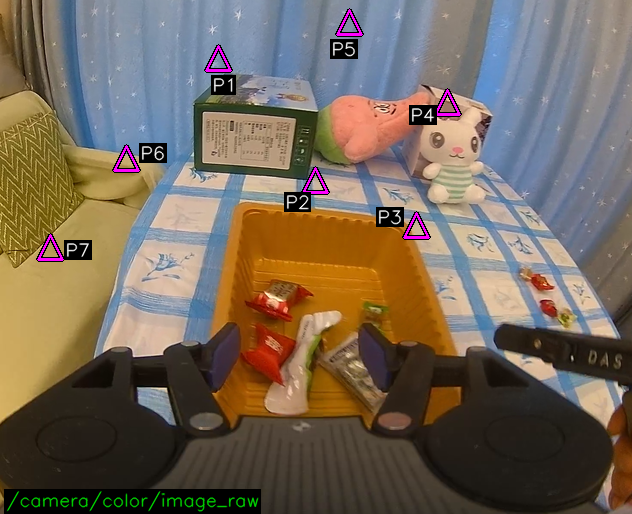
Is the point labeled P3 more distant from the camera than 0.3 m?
yes
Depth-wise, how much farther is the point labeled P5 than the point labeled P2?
about 0.087 m
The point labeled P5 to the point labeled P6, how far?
about 0.789 m
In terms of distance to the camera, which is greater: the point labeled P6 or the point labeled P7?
the point labeled P6
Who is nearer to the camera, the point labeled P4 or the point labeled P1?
the point labeled P4
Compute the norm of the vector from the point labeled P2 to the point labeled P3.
about 0.192 m
